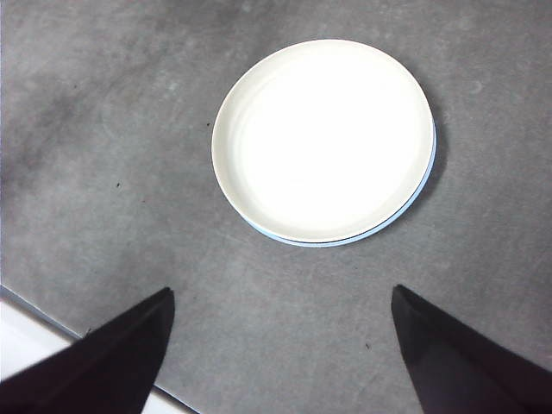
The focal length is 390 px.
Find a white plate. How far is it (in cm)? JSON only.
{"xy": [323, 138], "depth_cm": 39.1}
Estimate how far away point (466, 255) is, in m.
0.32
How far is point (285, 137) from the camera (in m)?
0.40
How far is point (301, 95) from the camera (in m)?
0.41
